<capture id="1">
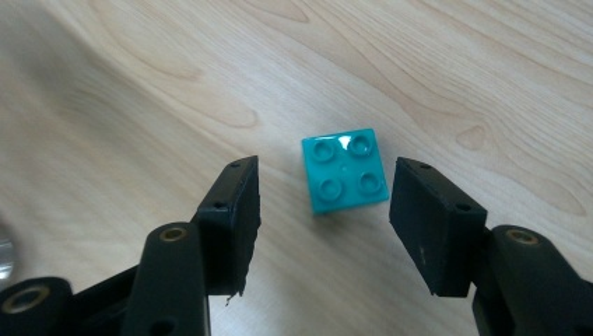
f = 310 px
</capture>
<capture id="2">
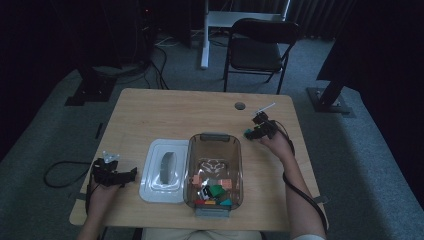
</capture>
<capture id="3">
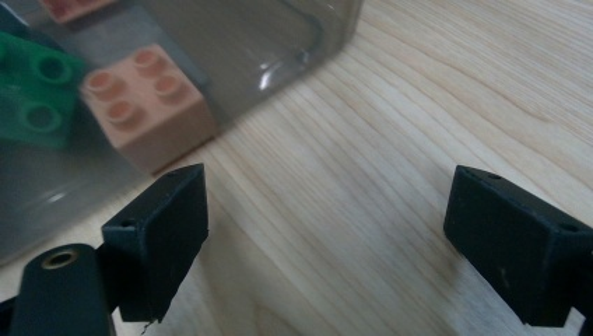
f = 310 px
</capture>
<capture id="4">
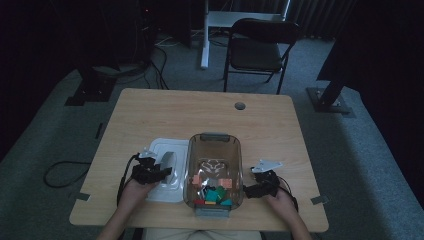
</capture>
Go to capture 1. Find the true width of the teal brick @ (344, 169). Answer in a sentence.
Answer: Side to side, the width of the teal brick @ (344, 169) is about 3.3cm.
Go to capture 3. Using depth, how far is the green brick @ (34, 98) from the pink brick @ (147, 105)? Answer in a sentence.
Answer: In the real scene, the green brick @ (34, 98) and the pink brick @ (147, 105) are separated by 3.6cm, point to point.
